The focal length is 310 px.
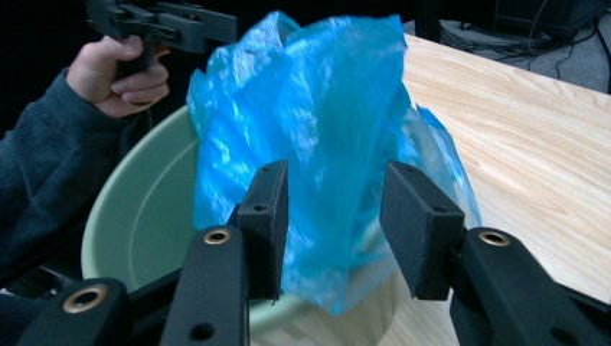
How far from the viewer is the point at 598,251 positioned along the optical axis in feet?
0.917

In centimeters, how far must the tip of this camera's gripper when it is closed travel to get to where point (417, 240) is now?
4.2

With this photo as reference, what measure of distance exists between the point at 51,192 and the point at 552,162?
586 mm

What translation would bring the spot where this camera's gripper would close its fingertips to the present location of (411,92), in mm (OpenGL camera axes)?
(166, 137, -402)

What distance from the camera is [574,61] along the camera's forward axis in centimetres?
131.5

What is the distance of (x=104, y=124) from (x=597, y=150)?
55.4 cm

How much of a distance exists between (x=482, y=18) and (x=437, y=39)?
21.5 cm

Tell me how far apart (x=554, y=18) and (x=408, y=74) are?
1.246m

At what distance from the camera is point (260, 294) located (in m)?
0.078

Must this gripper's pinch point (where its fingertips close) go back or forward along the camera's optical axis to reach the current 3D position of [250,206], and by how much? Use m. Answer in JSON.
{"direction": "back", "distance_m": 0.038}

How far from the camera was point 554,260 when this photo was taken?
0.936ft

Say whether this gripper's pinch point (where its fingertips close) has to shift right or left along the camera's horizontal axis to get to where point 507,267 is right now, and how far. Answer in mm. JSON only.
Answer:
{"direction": "right", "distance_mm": 28}

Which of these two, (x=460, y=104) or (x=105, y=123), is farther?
(x=460, y=104)

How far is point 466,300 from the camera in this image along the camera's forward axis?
66mm

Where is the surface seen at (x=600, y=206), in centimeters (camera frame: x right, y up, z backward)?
(28.9, -3.4, -30.5)

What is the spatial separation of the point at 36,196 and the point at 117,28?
24.7cm

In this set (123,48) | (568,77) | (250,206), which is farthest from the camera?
(568,77)

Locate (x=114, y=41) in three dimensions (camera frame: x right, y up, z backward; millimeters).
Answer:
(-184, 127, -300)

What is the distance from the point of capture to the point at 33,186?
0.366m

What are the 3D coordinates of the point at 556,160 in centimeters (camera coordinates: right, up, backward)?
(28.6, 1.3, -35.2)

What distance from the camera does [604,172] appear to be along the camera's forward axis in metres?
0.327

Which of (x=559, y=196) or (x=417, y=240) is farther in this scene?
(x=559, y=196)

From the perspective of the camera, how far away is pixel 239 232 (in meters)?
0.068

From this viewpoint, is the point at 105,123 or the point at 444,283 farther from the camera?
the point at 105,123

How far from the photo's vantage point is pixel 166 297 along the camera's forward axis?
0.211 feet

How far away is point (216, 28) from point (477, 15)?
1.607 meters

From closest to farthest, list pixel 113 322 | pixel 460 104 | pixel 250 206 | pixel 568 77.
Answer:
pixel 113 322 < pixel 250 206 < pixel 460 104 < pixel 568 77
